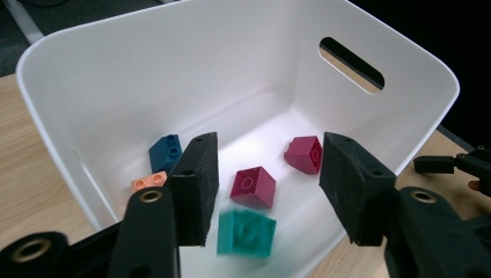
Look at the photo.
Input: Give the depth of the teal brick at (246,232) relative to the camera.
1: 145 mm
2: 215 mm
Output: 2
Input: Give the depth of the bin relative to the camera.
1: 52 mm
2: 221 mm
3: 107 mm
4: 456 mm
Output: 2
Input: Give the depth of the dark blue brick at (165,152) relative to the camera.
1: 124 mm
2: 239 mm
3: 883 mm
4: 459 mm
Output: 2
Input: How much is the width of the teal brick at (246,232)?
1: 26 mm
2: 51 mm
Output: 2
